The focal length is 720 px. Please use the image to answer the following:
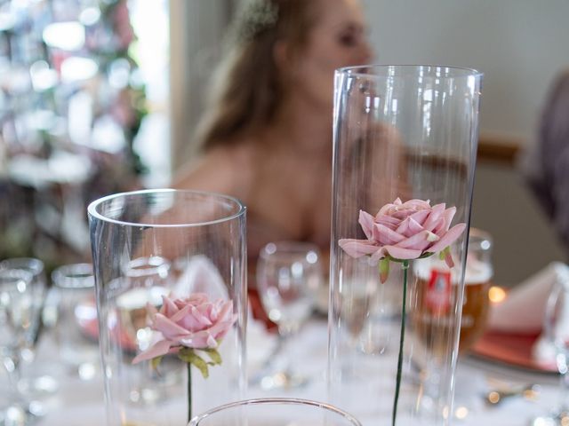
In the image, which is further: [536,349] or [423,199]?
[536,349]

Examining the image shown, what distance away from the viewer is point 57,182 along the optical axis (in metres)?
2.99

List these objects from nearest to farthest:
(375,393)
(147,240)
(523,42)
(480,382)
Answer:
(147,240) → (375,393) → (480,382) → (523,42)

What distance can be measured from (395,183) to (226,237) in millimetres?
129

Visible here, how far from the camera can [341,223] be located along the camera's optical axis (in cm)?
54

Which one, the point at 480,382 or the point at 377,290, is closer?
the point at 377,290

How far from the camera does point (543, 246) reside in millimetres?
2729

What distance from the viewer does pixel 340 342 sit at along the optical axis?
571 millimetres

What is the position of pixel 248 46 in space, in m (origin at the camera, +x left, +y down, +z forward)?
(0.09, -0.43, 1.87)

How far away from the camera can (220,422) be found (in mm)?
455

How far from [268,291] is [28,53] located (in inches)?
89.0

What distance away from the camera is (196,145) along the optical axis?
2000 millimetres

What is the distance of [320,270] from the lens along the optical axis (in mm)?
1066

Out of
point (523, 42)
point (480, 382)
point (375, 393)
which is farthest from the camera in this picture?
point (523, 42)

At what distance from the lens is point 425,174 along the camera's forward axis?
54 cm

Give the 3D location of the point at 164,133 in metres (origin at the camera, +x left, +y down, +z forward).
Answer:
(0.60, -0.40, 3.58)

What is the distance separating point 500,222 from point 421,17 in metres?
0.85

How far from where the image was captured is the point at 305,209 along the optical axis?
201 cm

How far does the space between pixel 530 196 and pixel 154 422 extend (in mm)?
2366

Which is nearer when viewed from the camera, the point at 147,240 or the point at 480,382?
the point at 147,240

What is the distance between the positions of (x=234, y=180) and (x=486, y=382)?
1.07 metres

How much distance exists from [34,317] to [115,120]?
2210mm

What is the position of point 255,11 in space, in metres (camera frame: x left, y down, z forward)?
(0.07, -0.52, 1.84)
